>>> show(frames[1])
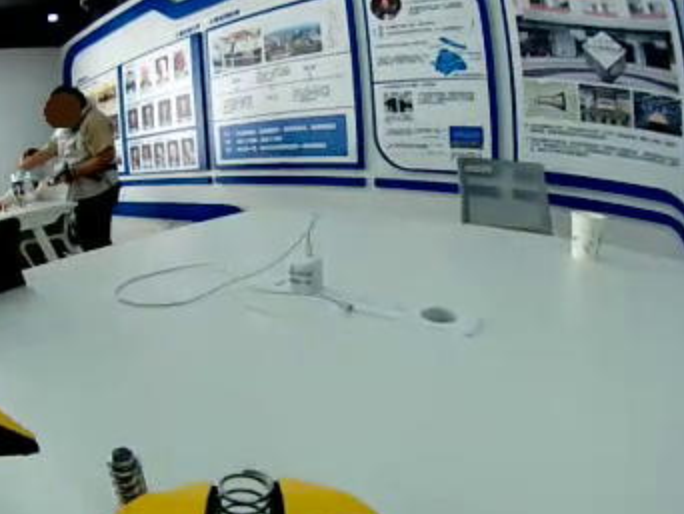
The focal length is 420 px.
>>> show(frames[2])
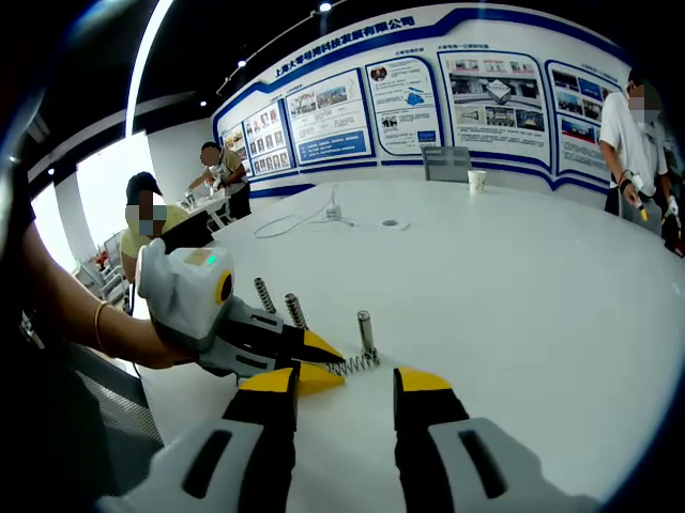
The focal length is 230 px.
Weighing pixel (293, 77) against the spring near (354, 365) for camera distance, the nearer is the spring near (354, 365).
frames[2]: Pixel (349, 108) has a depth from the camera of 202.7 cm.
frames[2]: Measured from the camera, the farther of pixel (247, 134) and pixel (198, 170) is pixel (198, 170).
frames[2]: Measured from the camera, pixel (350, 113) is 206.3 cm away.
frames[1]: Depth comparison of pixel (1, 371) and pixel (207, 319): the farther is pixel (207, 319).
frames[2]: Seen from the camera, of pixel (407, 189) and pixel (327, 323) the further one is pixel (407, 189).
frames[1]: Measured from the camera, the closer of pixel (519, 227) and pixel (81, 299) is pixel (81, 299).
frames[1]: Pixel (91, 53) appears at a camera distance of 336.1 cm.
